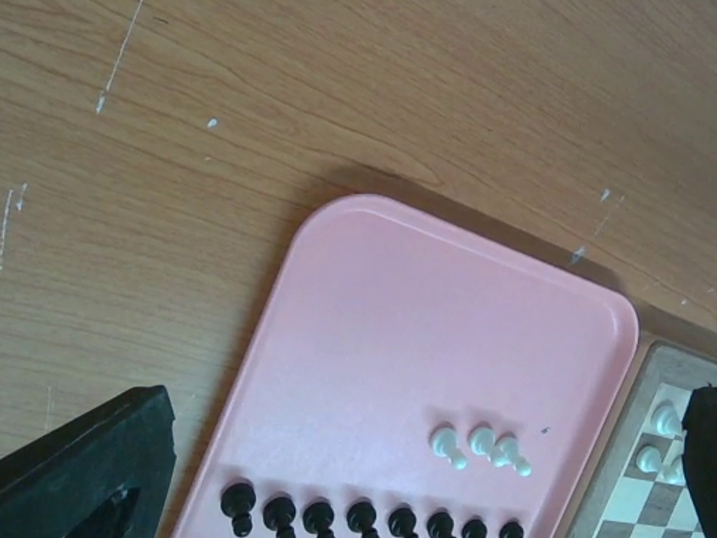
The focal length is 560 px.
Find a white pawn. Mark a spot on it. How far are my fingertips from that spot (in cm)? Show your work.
Where the fingertips would meet: at (428, 421), depth ≈ 9.5 cm
White pawn: at (444, 439), depth ≈ 29.6 cm
Ahead = object depth - fingertip depth = 29.6 - 9.5 = 20.1 cm
Right of the fingertips ≈ 1.0 cm
Down from the fingertips ≈ 8.2 cm
Total distance = √(ahead² + right² + down²) = √(20.1² + 1.0² + 8.2²) = 21.7 cm
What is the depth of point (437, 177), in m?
0.27
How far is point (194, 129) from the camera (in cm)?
22.2
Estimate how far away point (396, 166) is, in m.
0.26
